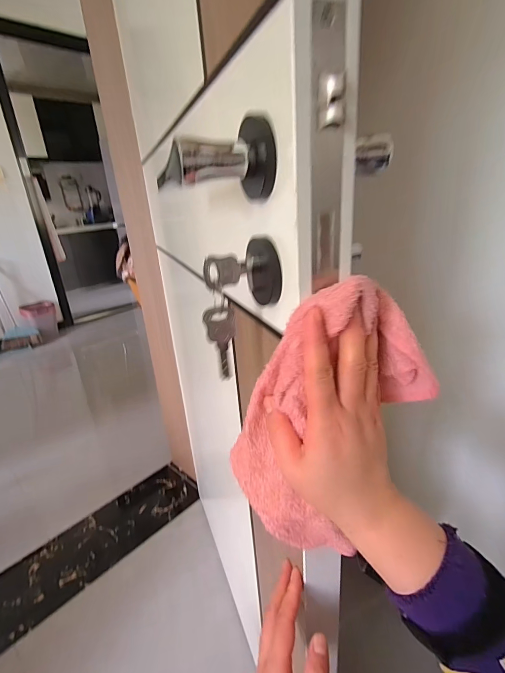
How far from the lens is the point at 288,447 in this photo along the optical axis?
0.262 m

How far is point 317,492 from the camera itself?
25.0 cm

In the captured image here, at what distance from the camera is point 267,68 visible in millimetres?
214

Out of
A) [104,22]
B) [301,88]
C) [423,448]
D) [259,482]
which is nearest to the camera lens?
[301,88]

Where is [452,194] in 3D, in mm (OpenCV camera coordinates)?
(334, -235, 581)

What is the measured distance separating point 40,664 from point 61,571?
237 millimetres

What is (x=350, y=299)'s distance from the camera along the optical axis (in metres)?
0.223

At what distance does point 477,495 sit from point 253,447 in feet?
2.180

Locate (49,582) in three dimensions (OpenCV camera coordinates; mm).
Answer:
(-611, 742, 1026)

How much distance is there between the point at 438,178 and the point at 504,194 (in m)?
0.110

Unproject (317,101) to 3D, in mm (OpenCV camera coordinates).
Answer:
(37, -133, 198)

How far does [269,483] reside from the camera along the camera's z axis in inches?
11.43

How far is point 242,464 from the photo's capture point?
295 mm

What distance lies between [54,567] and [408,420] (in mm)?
1148

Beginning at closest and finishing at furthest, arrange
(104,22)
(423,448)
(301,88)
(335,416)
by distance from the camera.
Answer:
(301,88) → (335,416) → (423,448) → (104,22)

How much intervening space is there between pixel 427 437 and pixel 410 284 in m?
0.337

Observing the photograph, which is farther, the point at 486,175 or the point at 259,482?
the point at 486,175

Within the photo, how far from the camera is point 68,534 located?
1179 mm

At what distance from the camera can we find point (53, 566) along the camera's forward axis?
3.510ft

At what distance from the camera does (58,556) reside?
1099 millimetres

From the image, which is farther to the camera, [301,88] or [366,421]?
[366,421]

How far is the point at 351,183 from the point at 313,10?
88 millimetres

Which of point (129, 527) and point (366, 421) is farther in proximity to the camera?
point (129, 527)
